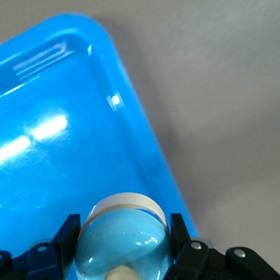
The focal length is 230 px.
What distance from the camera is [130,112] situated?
0.571 feet

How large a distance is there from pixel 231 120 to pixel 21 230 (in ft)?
0.775

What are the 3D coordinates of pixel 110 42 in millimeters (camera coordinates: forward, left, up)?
(166, 22, 72)

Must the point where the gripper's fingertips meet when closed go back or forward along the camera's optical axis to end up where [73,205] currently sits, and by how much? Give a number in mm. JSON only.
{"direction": "forward", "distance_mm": 62}

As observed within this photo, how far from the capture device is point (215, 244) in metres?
0.227

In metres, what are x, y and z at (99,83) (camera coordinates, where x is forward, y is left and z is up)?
(0.202, 0.037, 0.051)

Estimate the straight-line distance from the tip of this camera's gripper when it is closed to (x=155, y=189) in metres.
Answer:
0.041

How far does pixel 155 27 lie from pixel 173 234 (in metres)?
0.163

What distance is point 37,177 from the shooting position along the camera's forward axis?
0.222 m

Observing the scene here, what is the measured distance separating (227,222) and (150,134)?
0.408ft

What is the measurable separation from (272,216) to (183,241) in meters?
0.145

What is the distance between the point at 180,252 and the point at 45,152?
0.533 feet

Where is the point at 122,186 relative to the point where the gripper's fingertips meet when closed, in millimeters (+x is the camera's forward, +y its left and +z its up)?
(55, 6, 15)

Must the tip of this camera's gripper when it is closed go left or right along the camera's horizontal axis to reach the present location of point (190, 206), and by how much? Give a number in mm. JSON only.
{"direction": "right", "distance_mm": 61}

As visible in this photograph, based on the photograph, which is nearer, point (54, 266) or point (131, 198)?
point (54, 266)

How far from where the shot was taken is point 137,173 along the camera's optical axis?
0.704ft

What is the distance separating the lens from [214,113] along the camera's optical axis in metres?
0.202

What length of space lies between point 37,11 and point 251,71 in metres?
0.193

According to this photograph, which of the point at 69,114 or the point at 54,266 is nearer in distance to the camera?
the point at 54,266

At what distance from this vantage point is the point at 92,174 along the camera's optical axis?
21.8 cm

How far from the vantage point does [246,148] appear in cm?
20.6

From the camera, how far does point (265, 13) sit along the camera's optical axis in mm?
184

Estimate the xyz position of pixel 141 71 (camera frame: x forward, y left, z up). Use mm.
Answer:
(199, -1, 61)

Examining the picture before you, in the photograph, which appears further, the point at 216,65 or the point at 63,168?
the point at 63,168

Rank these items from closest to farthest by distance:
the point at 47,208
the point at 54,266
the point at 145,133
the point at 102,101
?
the point at 54,266
the point at 145,133
the point at 102,101
the point at 47,208

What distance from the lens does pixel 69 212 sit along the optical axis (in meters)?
0.227

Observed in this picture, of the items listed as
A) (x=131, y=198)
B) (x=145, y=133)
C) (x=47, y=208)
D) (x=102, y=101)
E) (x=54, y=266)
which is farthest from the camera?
(x=47, y=208)
